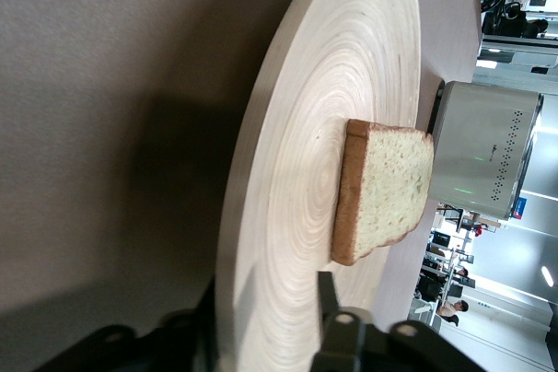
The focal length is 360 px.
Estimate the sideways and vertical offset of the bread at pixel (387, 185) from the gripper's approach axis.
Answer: 8.8 centimeters right / 2.4 centimeters up
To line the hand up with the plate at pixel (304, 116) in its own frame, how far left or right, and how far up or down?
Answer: 1.4 centimeters right / 8.1 centimeters up
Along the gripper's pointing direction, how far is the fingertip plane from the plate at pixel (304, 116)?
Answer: 3.4 centimeters
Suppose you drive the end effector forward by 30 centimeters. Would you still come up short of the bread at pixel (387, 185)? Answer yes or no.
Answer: no
